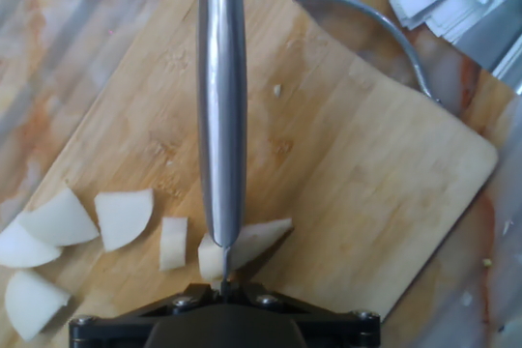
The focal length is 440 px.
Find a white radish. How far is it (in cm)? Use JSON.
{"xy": [123, 215], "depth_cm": 26.9}
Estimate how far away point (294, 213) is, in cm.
28.3
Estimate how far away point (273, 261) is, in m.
0.29
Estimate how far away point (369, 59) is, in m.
0.29
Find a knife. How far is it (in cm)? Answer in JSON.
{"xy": [221, 126], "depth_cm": 14.7}
